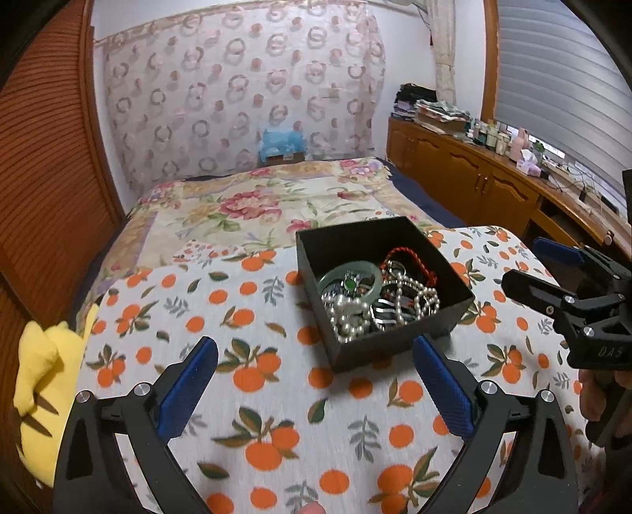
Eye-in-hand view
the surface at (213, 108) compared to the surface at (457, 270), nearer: the surface at (457, 270)
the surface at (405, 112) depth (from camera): 1.68 metres
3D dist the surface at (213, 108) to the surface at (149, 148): 0.62 metres
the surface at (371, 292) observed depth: 0.20 metres
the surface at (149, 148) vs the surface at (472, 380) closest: the surface at (472, 380)
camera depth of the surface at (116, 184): 1.50 metres
